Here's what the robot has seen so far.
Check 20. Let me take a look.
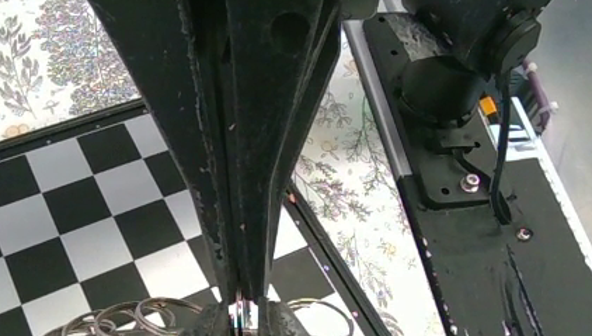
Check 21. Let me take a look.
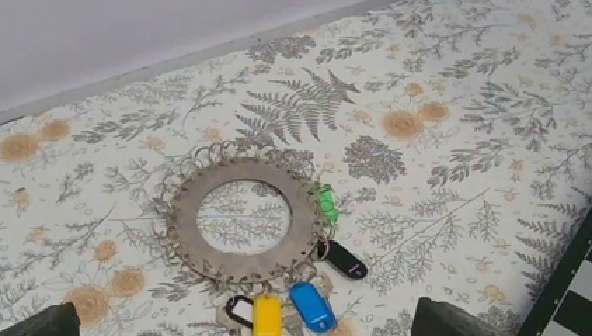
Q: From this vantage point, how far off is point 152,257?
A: 510 millimetres
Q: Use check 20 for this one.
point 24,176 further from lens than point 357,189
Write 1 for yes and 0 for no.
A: 0
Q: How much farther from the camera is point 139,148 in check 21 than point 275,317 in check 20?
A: 474 millimetres
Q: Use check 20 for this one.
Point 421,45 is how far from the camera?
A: 455 millimetres
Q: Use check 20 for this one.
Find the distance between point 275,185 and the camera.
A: 140 millimetres
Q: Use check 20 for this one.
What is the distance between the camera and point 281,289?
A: 375 millimetres
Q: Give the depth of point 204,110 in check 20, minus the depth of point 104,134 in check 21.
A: -482 millimetres
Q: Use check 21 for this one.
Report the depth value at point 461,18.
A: 763 millimetres
